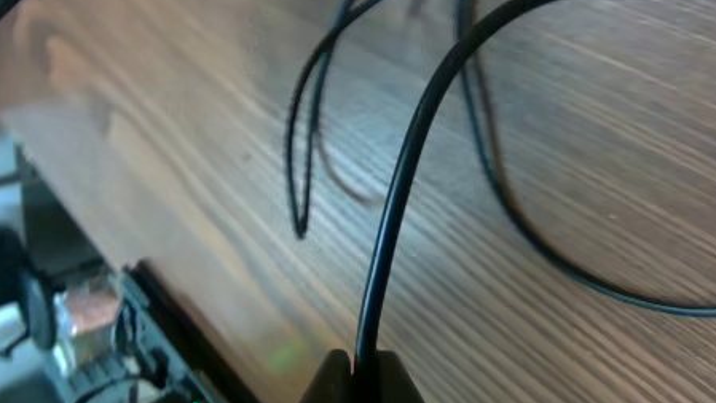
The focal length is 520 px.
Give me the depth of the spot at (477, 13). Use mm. 180 mm.
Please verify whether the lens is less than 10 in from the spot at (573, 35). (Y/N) Y.
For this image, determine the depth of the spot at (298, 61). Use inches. 9.8 in.
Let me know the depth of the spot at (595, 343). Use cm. 18.4 cm.
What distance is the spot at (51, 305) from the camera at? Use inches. 92.0 in.
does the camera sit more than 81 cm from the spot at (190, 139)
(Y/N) N.
